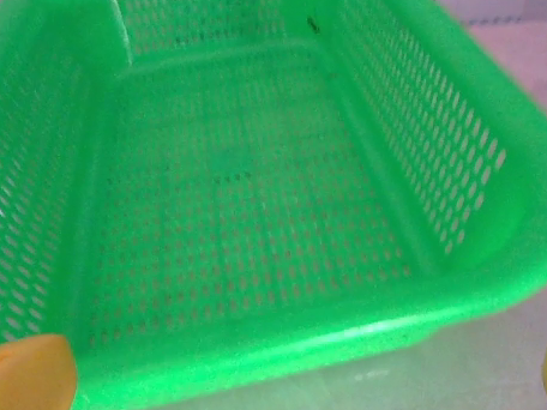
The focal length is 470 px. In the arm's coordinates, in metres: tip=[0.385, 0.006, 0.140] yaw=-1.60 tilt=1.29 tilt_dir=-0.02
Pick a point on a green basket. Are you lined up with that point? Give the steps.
Green basket: pixel (462, 288)
Where the gripper would land if lowered vertically: below the picture
Gap right in the picture ~ 0.044 m
Gap up in the picture ~ 0.034 m
Picture right, in the arm's axes = (cos(yaw), sin(yaw)) = (cos(-1.60), sin(-1.60)) = (-0.029, -1.000)
Picture up, in the arm's axes = (-sin(yaw), cos(yaw)) = (1.000, -0.029)
Move = gap right * picture right + gap up * picture up = 0.044 * (-0.029, -1.000) + 0.034 * (1.000, -0.029) = (0.033, -0.045) m
Goal = tip + move = (0.385, 0.006) + (0.033, -0.045) = (0.418, -0.039) m
Distance to move = sqrt(0.033**2 + (-0.045)**2) = 0.056 m
Lined up (within 0.02 m)? 0.056 >= 0.02, so no
